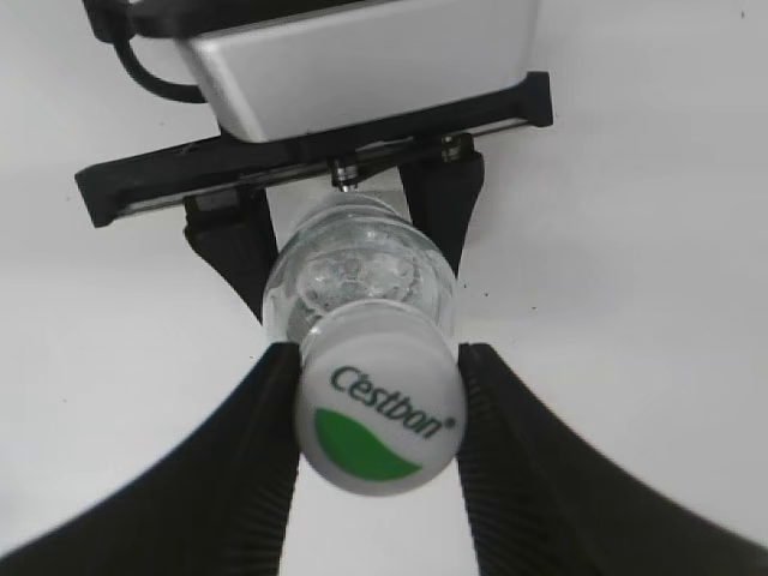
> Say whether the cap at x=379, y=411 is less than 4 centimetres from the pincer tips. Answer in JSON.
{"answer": true}
